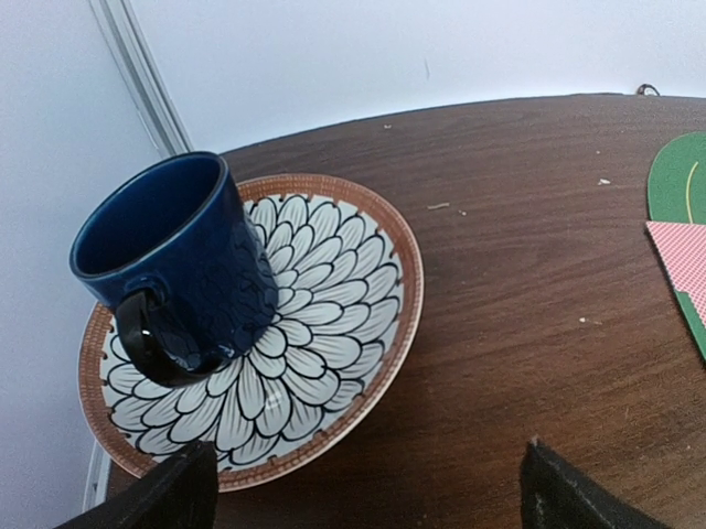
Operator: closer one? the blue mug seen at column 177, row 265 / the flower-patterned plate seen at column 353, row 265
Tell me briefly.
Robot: Going with the blue mug.
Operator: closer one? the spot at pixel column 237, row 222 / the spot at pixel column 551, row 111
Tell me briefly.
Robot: Going with the spot at pixel column 237, row 222.
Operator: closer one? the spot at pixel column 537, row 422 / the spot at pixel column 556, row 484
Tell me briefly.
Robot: Going with the spot at pixel column 556, row 484.
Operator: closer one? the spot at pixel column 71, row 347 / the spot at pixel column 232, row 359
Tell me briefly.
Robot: Going with the spot at pixel column 232, row 359.
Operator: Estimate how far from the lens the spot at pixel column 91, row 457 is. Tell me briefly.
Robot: Roughly 20.1 centimeters.
